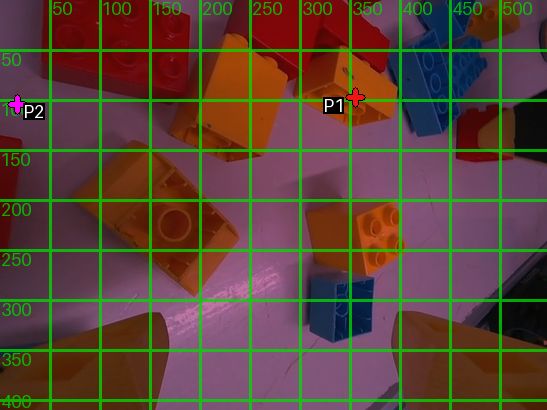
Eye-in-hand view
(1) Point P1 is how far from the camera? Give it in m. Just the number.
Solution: 0.173
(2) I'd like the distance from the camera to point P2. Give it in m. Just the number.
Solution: 0.117
